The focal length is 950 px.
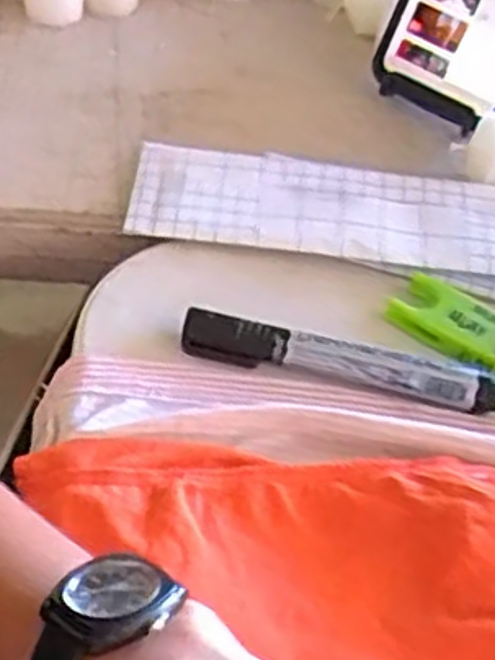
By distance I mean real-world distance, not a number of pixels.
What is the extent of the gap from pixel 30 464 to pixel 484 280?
0.229 metres

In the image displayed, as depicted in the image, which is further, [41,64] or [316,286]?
[41,64]

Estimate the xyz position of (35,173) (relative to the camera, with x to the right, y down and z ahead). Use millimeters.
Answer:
(-105, -77, 464)

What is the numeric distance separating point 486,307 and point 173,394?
5.90 inches

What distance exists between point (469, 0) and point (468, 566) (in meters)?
0.306

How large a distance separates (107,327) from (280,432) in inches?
3.58

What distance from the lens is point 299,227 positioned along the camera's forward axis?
457 millimetres

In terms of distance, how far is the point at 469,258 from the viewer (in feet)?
1.497

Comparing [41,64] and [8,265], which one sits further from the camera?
[41,64]

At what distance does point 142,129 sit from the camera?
49.8 centimetres

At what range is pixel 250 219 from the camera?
45.7cm

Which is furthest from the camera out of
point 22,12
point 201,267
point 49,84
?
point 22,12

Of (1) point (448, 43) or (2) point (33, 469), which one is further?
(1) point (448, 43)

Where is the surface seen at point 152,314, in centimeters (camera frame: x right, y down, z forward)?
(-4.2, -0.7, 41.9)

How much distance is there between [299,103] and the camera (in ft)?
1.751

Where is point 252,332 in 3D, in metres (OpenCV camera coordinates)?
(0.002, 0.001, 0.405)

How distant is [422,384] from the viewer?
1.315 ft

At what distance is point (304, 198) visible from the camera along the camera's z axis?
1.541ft

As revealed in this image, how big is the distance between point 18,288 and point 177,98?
0.508 m

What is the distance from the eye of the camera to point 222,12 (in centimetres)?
58.5

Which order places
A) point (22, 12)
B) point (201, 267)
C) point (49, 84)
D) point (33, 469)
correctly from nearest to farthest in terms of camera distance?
point (33, 469) → point (201, 267) → point (49, 84) → point (22, 12)

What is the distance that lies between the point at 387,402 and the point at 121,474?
12.1cm

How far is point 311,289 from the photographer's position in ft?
1.459
